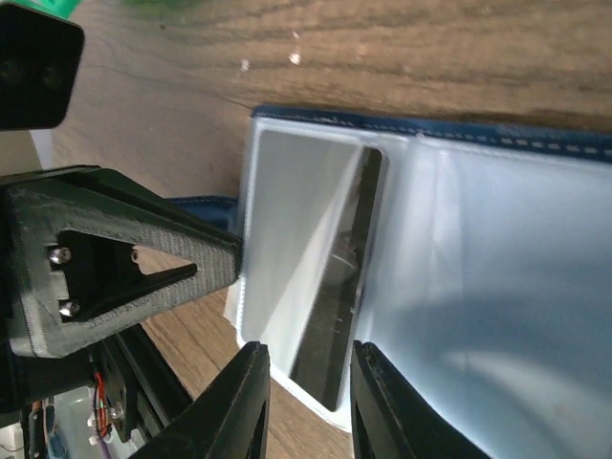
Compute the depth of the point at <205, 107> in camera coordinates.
0.188 meters
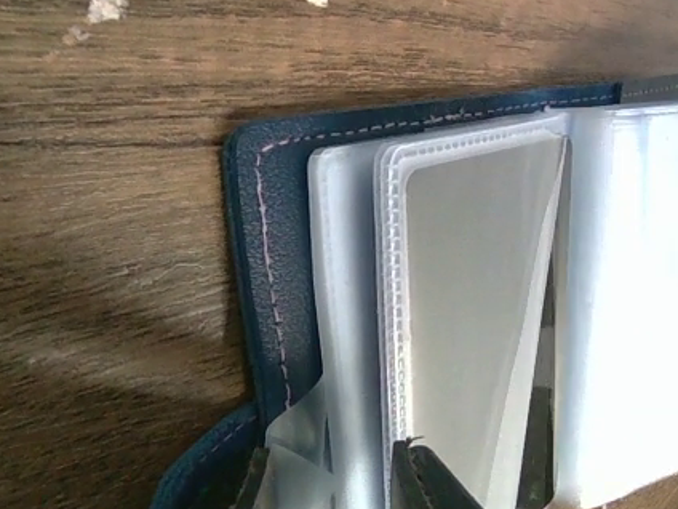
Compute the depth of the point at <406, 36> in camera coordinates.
0.107 meters
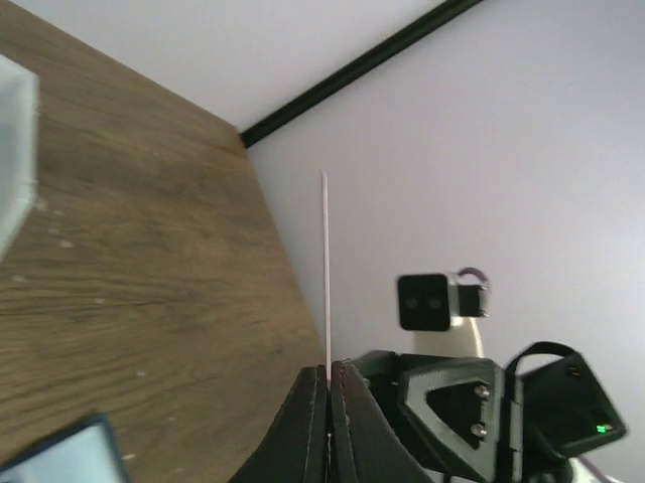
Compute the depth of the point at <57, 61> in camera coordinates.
0.500 meters
